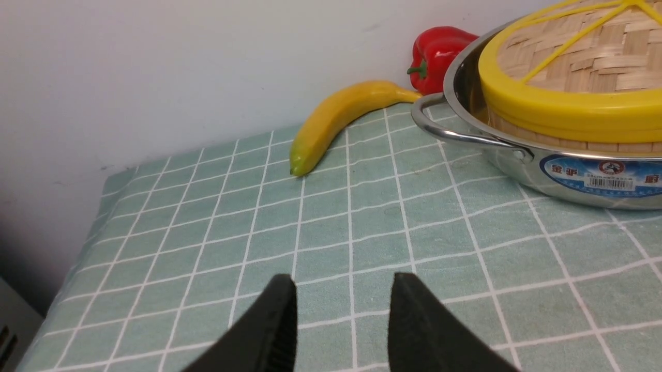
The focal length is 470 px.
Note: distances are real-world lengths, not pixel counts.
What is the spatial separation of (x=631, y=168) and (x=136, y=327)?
37.0 centimetres

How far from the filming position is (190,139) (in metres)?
0.632

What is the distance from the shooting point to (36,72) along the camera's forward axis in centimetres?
57.4

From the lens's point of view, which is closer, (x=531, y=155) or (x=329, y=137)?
(x=531, y=155)

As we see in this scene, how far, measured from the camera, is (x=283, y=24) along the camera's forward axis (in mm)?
541

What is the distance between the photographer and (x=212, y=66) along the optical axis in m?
0.572

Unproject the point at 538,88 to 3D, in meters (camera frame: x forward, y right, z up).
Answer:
(0.322, 0.141, 0.071)

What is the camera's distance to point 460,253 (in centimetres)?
34.3

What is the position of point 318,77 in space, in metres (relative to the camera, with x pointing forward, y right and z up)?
(0.581, -0.018, 0.142)

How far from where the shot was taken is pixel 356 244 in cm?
38.4

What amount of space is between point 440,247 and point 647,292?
13.0 centimetres

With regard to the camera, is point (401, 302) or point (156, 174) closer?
point (401, 302)

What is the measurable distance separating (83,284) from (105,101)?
25.6cm

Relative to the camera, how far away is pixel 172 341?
0.353m

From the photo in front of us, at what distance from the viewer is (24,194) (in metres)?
0.686

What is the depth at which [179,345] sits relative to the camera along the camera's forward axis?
1.142 feet

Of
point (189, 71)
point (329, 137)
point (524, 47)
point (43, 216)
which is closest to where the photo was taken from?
point (524, 47)

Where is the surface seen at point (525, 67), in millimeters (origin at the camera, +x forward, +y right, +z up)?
(358, 147, 95)

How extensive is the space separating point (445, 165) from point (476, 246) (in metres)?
0.114

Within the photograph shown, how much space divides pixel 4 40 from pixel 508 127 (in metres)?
0.570

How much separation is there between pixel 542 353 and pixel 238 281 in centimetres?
23.3

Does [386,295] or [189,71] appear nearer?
[386,295]

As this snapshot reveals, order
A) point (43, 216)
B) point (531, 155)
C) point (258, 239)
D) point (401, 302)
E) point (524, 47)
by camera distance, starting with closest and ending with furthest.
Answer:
point (401, 302) < point (531, 155) < point (524, 47) < point (258, 239) < point (43, 216)
